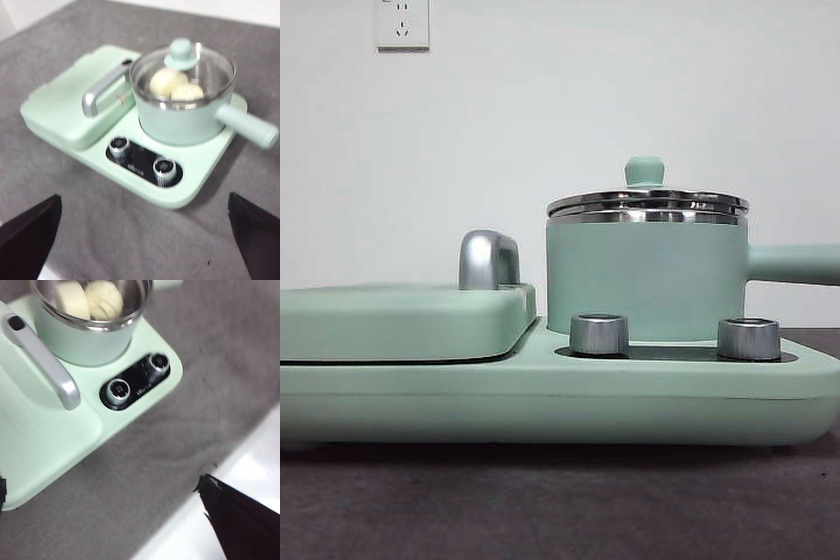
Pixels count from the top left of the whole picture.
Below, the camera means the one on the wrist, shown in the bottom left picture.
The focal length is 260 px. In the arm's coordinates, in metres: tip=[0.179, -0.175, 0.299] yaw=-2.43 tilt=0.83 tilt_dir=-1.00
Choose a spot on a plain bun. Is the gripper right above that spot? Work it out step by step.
Plain bun: at (70, 297)
Where the gripper would land: (76, 529)
Offset right in the picture ≈ -0.025 m
Offset up in the picture ≈ 0.273 m
Picture right, in the arm's axes = (cos(yaw), sin(yaw)) = (cos(-2.43), sin(-2.43)) = (-0.757, -0.653)
Picture up, in the arm's axes = (-sin(yaw), cos(yaw)) = (0.653, -0.757)
Move = offset right * picture right + offset up * picture up = -0.025 * (-0.757, -0.653) + 0.273 * (0.653, -0.757) = (0.197, -0.190) m
Goal = tip + move = (0.179, -0.175) + (0.197, -0.190) = (0.376, -0.365) m
Length of the move = sqrt(0.197^2 + (-0.190)^2) = 0.274 m
Lined up (within 0.02 m)? 0.274 >= 0.02, so no
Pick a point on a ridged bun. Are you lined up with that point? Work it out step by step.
Ridged bun: at (104, 298)
Where the gripper would land: (76, 529)
Offset right in the picture ≈ 0.021 m
Offset up in the picture ≈ 0.284 m
Picture right, in the arm's axes = (cos(yaw), sin(yaw)) = (cos(-2.43), sin(-2.43)) = (-0.757, -0.653)
Picture up, in the arm's axes = (-sin(yaw), cos(yaw)) = (0.653, -0.757)
Move = offset right * picture right + offset up * picture up = 0.021 * (-0.757, -0.653) + 0.284 * (0.653, -0.757) = (0.170, -0.229) m
Goal = tip + move = (0.179, -0.175) + (0.170, -0.229) = (0.349, -0.404) m
Length of the move = sqrt(0.170^2 + (-0.229)^2) = 0.285 m
Lined up (within 0.02 m)? 0.285 >= 0.02, so no
